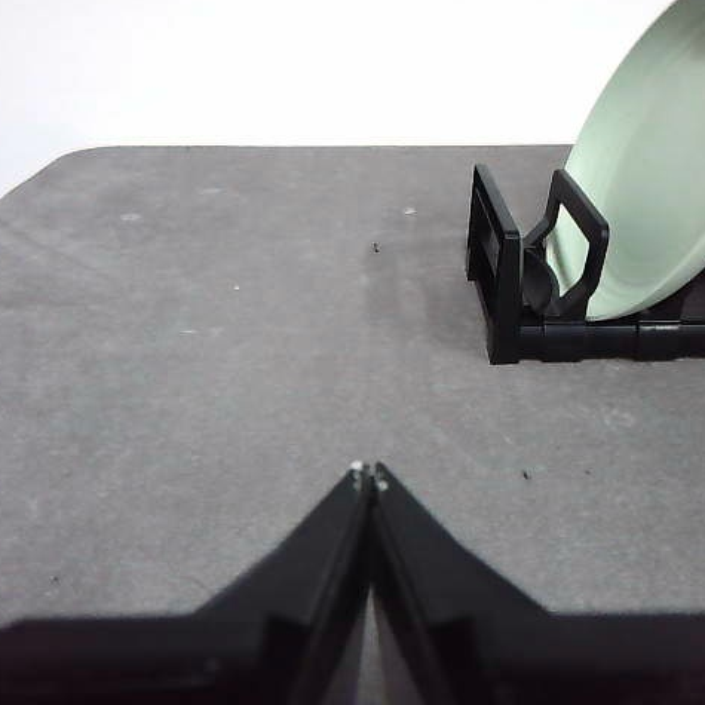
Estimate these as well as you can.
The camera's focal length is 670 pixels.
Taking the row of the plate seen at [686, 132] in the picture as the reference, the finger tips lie below it.
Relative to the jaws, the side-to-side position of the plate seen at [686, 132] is 7.3 inches right.
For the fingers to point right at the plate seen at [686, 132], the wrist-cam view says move up.
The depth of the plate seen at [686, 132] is 15.5 inches.
